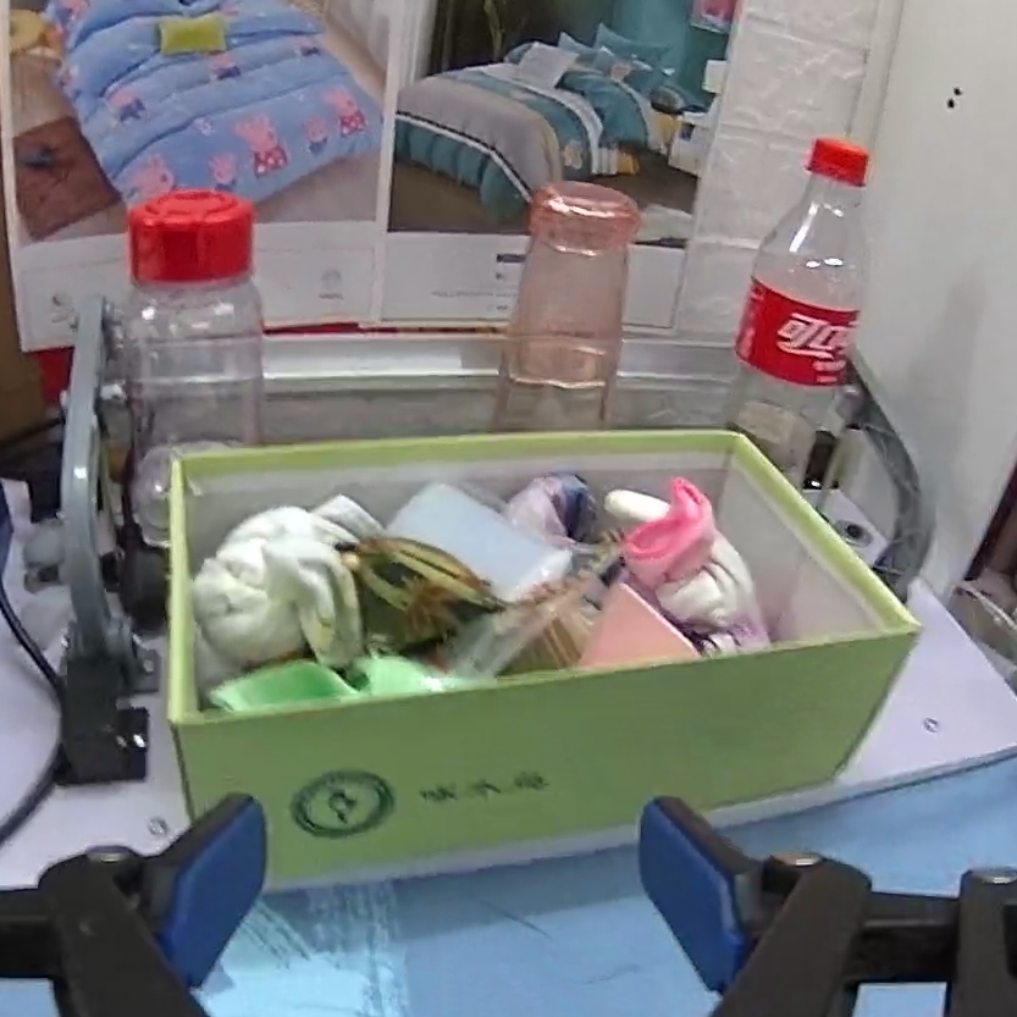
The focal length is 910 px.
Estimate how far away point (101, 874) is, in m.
0.093
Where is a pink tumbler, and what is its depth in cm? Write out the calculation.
Pixel: (567, 305)
Opposite edges: (515, 301), (623, 318)
Size in the image = sqrt((623 - 515)^2 + (318 - 301)^2) = 109 px
Actual size ≈ 5.3 cm
Distance from the camera = focal length * actual size / size in the image = 910 * 5.3 / 109 = 44.2 cm
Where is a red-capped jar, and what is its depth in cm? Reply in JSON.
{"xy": [194, 318], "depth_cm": 36.9}
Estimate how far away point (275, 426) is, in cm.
45.6
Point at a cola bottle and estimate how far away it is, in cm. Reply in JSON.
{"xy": [805, 305], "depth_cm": 42.3}
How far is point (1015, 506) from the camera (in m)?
0.713
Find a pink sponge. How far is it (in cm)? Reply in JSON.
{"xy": [634, 635], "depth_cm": 37.7}
